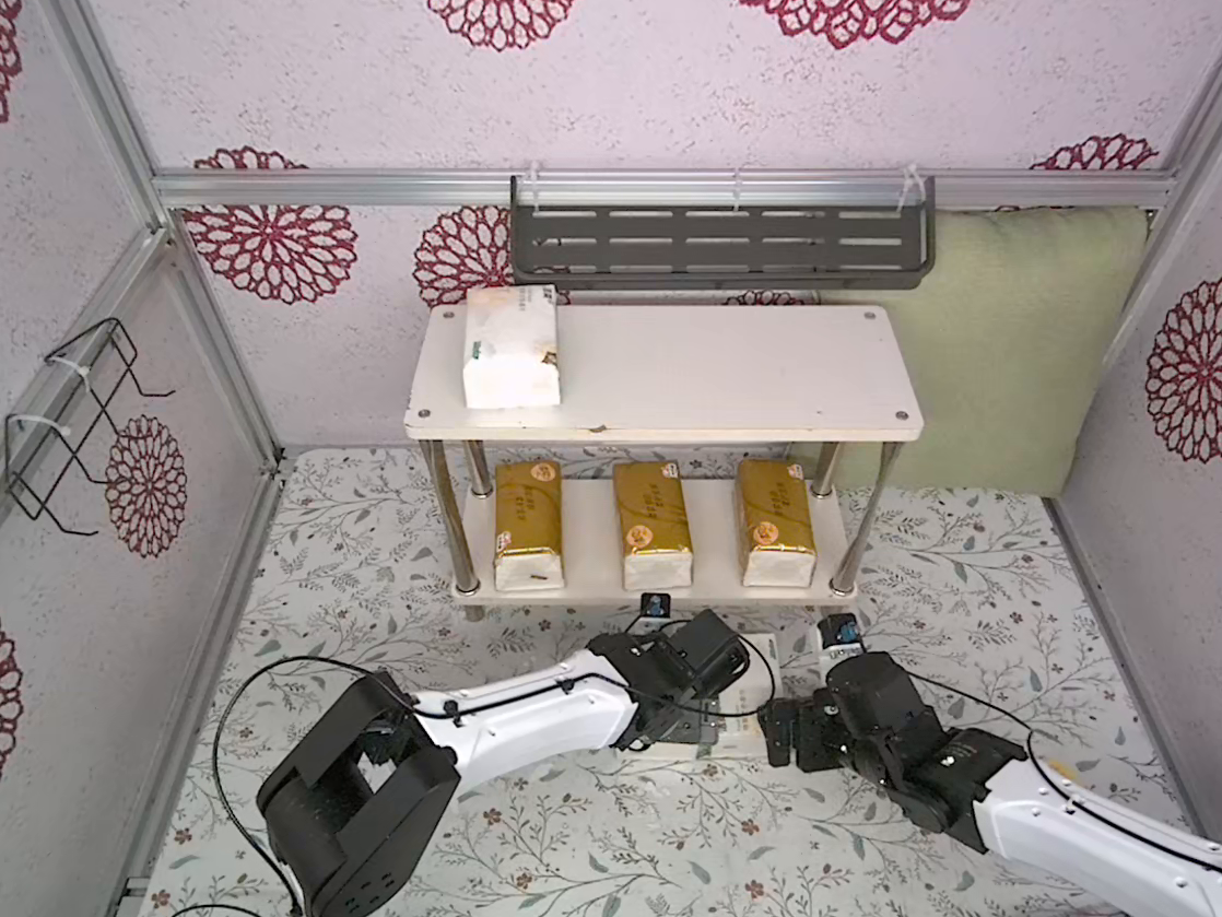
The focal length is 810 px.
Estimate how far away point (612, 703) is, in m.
0.597
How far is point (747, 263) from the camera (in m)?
0.958
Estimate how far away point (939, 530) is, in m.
1.145
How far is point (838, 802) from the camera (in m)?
0.896
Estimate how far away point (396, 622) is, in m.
1.051
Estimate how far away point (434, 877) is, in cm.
84.7
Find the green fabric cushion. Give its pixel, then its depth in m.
(1003, 339), 0.991 m
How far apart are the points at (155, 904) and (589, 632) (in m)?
0.544
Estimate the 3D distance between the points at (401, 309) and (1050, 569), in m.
0.947
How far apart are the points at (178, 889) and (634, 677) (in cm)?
57.3
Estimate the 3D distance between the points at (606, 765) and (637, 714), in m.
0.329
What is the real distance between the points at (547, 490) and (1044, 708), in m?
0.653
